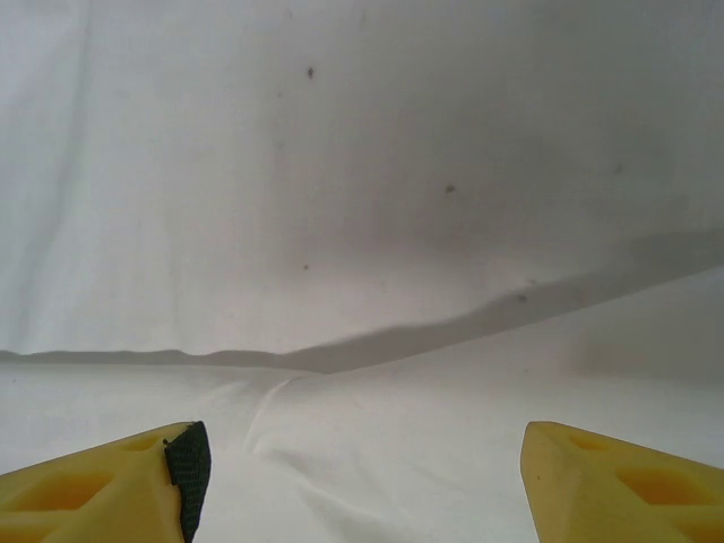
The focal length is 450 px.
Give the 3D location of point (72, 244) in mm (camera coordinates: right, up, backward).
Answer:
(-128, 14, -196)

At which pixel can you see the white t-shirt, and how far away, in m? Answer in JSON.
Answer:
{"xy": [362, 170], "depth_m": 0.147}

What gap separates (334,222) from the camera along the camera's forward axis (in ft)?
0.499

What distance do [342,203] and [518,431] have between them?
0.093 m

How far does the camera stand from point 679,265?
11.9cm

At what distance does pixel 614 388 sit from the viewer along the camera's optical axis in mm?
127

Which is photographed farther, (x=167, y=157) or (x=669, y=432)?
(x=167, y=157)

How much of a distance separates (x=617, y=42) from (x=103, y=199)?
0.193 metres

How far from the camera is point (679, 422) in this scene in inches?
4.83

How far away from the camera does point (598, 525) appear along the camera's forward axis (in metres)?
0.064

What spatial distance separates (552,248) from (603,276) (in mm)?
16

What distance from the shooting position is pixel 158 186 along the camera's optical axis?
0.176 metres

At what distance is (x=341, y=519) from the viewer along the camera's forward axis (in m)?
0.163

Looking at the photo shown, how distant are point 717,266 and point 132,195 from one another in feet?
0.659

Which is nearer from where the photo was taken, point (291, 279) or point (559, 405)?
point (559, 405)

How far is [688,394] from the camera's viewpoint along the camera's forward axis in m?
0.121

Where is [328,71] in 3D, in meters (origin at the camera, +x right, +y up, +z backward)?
(-0.011, 0.068, -0.147)

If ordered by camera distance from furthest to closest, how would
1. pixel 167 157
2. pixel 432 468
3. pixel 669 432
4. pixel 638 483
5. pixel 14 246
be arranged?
pixel 14 246
pixel 167 157
pixel 432 468
pixel 669 432
pixel 638 483
